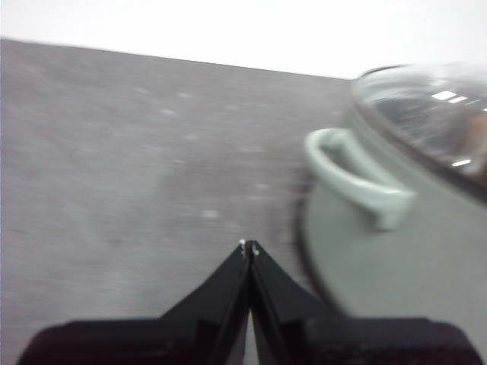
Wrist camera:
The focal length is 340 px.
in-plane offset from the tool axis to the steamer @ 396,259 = 8.0 centimeters to the right; 3.4 centimeters down
